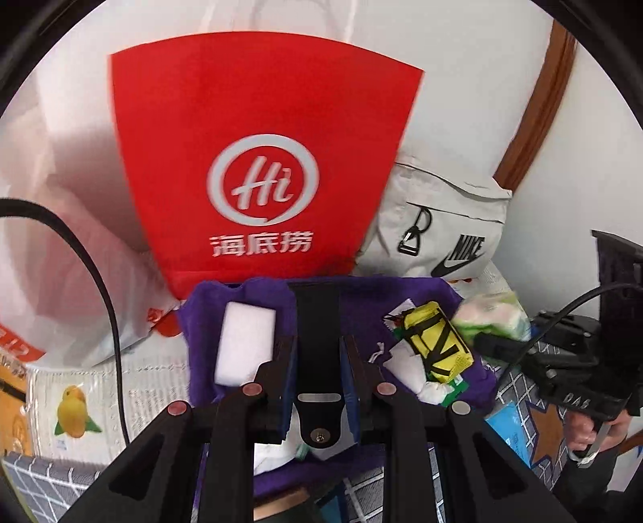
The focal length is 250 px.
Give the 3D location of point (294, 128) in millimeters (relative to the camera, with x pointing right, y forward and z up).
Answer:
(-16, 149, 105)

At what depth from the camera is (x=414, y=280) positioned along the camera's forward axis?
328mm

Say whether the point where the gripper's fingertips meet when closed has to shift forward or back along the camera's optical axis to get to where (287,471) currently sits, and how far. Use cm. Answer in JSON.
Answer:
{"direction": "forward", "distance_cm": 2.6}

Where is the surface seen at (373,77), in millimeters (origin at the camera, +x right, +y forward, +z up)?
(39, 128, 142)

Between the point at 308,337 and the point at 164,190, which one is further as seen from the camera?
the point at 164,190

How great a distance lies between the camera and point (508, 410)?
0.20 meters

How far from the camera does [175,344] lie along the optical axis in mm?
236

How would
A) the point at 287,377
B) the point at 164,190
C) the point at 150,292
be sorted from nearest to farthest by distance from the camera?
the point at 287,377 → the point at 164,190 → the point at 150,292

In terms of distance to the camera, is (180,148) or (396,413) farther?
(180,148)

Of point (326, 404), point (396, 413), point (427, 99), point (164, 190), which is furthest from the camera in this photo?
point (427, 99)

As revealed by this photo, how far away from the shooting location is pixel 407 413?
0.212 ft

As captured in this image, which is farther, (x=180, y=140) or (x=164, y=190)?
(x=164, y=190)

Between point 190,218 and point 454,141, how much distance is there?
46.7 centimetres

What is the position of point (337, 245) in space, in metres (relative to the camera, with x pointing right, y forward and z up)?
(0.021, 0.260, 0.036)

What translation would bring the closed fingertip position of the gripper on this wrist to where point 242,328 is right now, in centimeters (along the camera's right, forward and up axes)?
(-7.3, 9.9, -1.3)

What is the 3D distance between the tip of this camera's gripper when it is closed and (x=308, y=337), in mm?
12

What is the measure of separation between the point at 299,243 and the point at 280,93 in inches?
5.72

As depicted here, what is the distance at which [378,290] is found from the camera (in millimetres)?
317

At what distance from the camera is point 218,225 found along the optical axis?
0.20m

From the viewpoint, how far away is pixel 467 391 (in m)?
0.26

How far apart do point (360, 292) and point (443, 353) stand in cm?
13.2

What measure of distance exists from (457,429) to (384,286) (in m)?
0.27

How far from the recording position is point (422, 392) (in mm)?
241

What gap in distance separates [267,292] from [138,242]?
0.22 m

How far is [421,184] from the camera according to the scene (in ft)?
0.89

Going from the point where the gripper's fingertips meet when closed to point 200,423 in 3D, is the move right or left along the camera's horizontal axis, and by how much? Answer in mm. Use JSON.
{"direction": "left", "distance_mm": 38}

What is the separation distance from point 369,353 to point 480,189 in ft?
1.02
